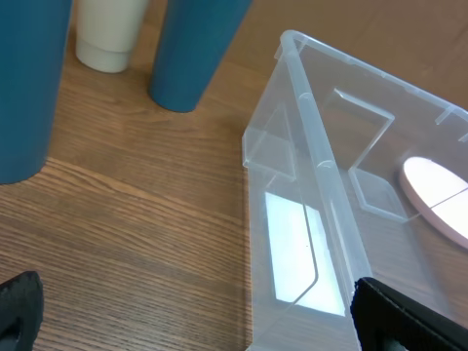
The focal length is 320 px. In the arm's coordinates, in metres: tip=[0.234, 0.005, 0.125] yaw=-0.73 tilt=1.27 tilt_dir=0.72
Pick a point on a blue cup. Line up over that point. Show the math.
Blue cup: at (202, 20)
Where the gripper would land: below the image
Error right in the image ≈ 0.008 m
Error up in the image ≈ 0.293 m
Image right, in the arm's axes = (cos(yaw), sin(yaw)) = (cos(-0.73), sin(-0.73)) = (0.745, -0.667)
Image up, in the arm's axes = (-sin(yaw), cos(yaw)) = (0.667, 0.745)
Move = error right * image right + error up * image up = 0.008 * (0.745, -0.667) + 0.293 * (0.667, 0.745) = (0.201, 0.213) m
New position = tip + move = (0.234, 0.005) + (0.201, 0.213) = (0.435, 0.218) m
Distance to move = sqrt(0.201^2 + 0.213^2) = 0.293 m
Lined up before the move (within 0.02 m)? 0.293 >= 0.02, so no
